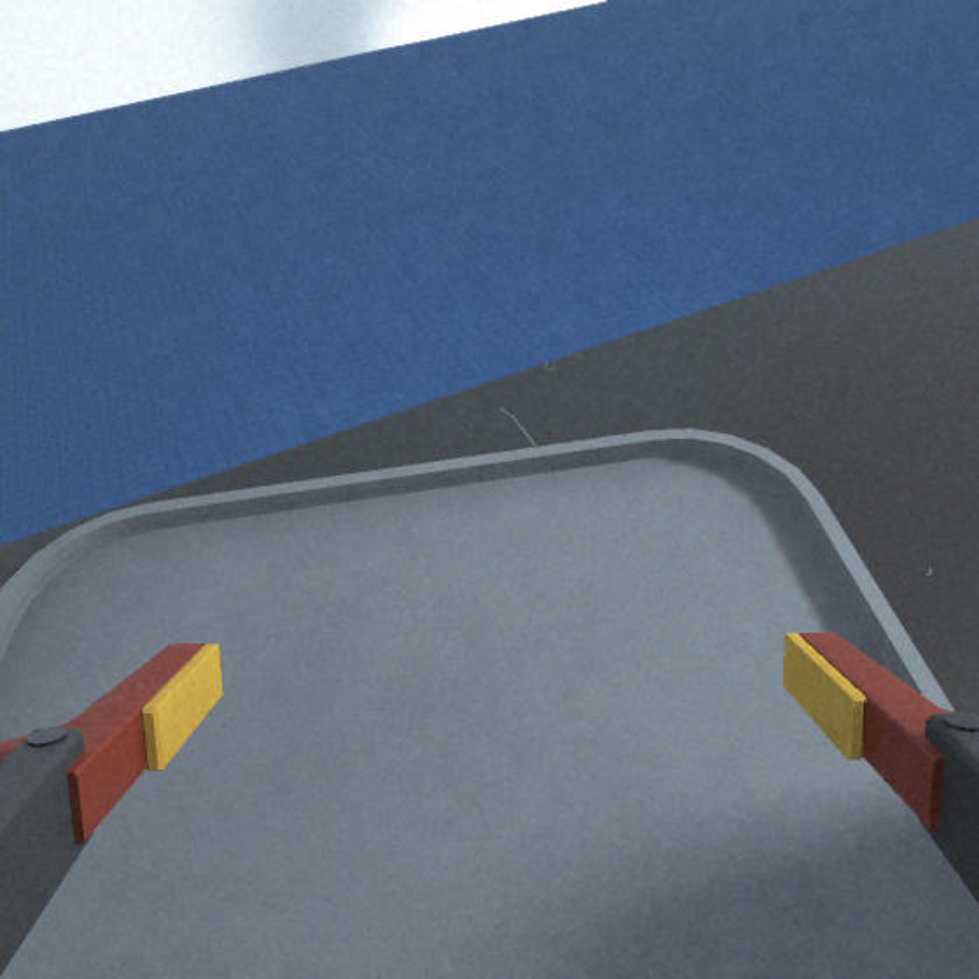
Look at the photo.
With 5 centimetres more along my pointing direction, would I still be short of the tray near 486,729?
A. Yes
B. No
A. Yes
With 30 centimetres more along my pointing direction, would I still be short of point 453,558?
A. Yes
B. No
B. No
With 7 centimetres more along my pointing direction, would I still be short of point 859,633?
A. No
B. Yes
B. Yes
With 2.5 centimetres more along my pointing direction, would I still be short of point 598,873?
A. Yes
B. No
A. Yes
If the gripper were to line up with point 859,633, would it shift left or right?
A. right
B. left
A. right
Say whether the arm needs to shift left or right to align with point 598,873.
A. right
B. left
A. right
